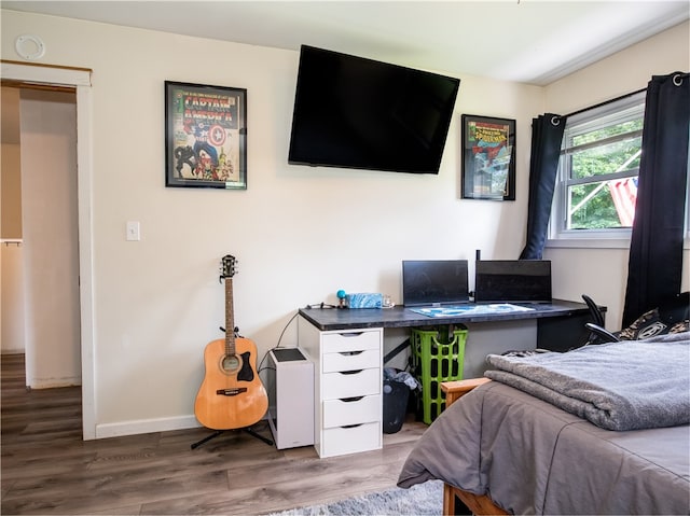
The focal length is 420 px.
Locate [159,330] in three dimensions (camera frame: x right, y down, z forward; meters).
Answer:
(-1.14, 0.44, 2.57)

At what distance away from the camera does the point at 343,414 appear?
229 centimetres

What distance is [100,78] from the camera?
2.44 m

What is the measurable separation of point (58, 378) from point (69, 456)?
145 centimetres

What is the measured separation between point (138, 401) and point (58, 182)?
1.99m

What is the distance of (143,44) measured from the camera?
249cm

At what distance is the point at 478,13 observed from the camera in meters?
2.30

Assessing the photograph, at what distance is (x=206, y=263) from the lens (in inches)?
104

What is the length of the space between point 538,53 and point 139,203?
277cm

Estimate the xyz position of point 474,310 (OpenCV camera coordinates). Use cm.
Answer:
(84, 34, 269)

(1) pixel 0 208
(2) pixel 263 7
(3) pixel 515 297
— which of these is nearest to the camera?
(2) pixel 263 7

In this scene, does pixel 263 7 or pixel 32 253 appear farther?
pixel 32 253

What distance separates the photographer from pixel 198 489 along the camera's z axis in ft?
6.40

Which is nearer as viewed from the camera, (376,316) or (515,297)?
(376,316)

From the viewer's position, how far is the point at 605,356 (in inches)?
54.0

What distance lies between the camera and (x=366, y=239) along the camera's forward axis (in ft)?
9.72

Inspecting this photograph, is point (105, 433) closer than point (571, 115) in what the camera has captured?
Yes

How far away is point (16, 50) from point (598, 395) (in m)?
3.14

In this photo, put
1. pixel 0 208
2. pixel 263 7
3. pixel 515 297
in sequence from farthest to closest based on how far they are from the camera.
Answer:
pixel 0 208, pixel 515 297, pixel 263 7

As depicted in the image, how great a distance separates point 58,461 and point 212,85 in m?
2.29

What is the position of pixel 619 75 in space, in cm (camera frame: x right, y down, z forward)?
(184, -122, 279)

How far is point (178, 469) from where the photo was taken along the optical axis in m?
2.13

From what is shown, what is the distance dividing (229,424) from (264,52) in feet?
7.53
